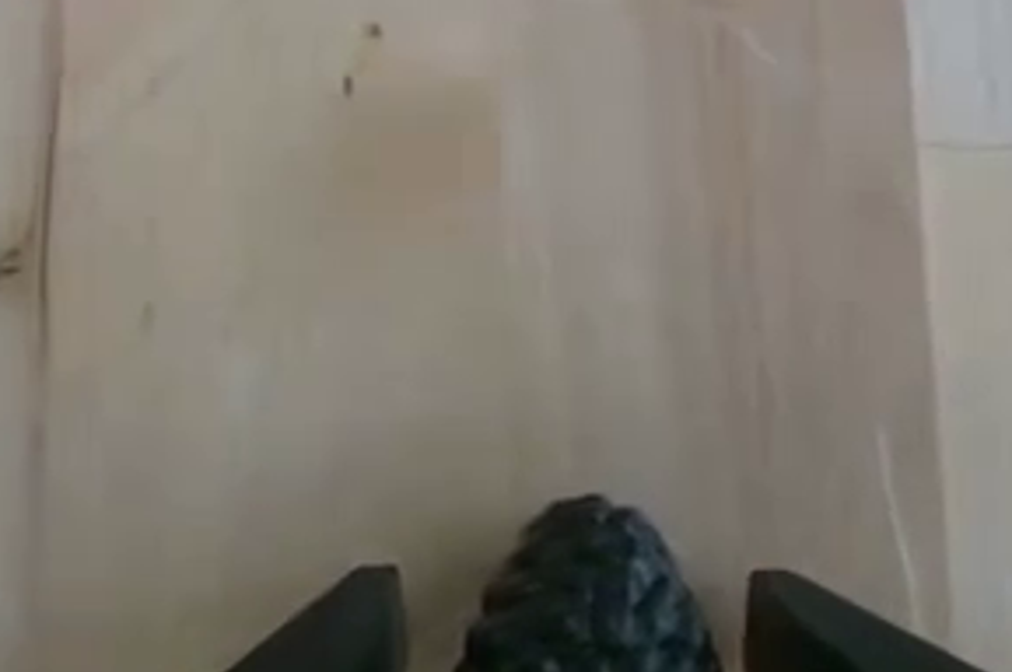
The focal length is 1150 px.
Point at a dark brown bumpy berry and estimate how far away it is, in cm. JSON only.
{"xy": [586, 659], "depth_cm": 9.6}
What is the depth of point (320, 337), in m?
0.113
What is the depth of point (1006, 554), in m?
0.115
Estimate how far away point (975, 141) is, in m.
0.119
